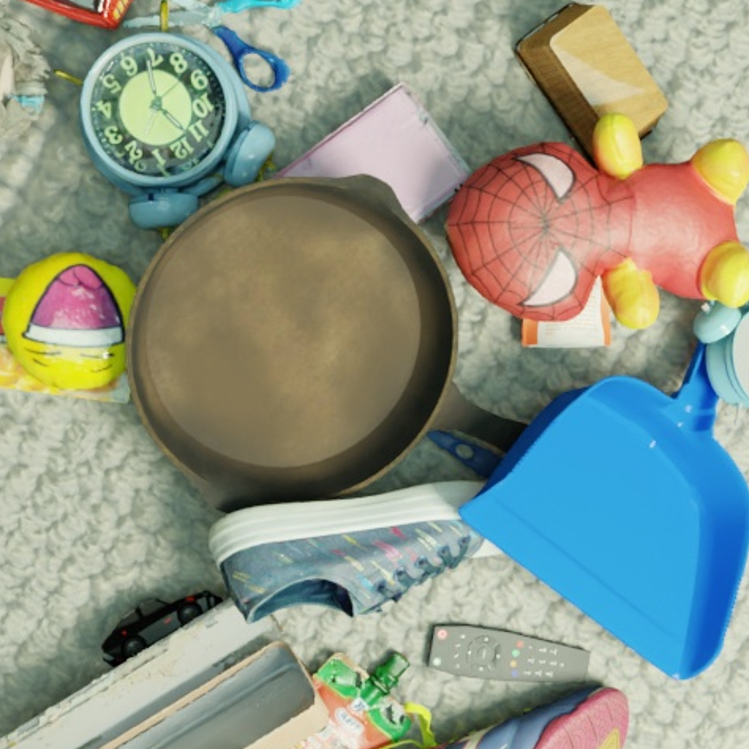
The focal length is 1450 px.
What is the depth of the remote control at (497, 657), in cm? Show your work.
Edges: (426, 646), (589, 664)
Actual size across the line of sight ≈ 12.4 cm
Size in the image = √((589 − 426)² + (664 − 646)²) = 164 px
Depth = focal length × actual size / size in the image = 1450 × 12.4 / 164 = 109.6 cm
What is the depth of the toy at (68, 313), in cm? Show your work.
Edges: (67, 252), (67, 390)
Actual size across the line of sight ≈ 9.3 cm
Size in the image = 390 − 252 = 138 px
Depth = focal length × actual size / size in the image = 1450 × 9.3 / 138 = 97.7 cm
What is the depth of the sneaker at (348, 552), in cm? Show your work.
Edges: (221, 572), (481, 537)
Actual size across the line of sight ≈ 18.5 cm
Size in the image = √((481 − 221)² + (572 − 537)²) = 262 px
Depth = focal length × actual size / size in the image = 1450 × 18.5 / 262 = 102.4 cm
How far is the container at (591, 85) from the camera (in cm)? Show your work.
Edges: (556, 12), (640, 137)
Actual size across the line of sight ≈ 10.9 cm
Size in the image = √((640 − 556)² + (137 − 12)²) = 151 px
Depth = focal length × actual size / size in the image = 1450 × 10.9 / 151 = 104.7 cm
